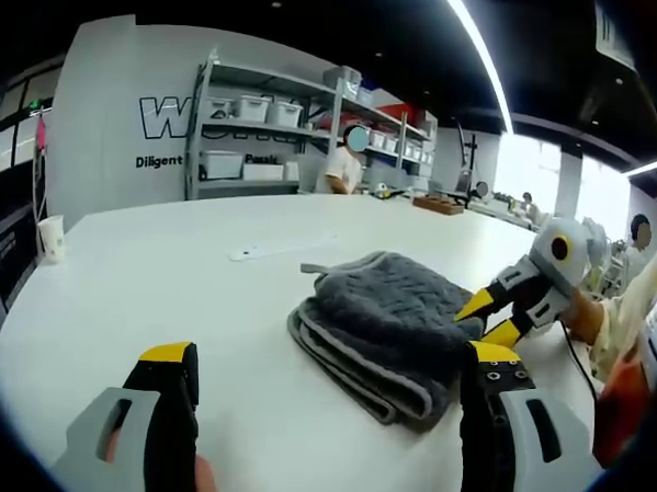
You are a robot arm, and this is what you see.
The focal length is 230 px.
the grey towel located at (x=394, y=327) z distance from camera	0.17 metres
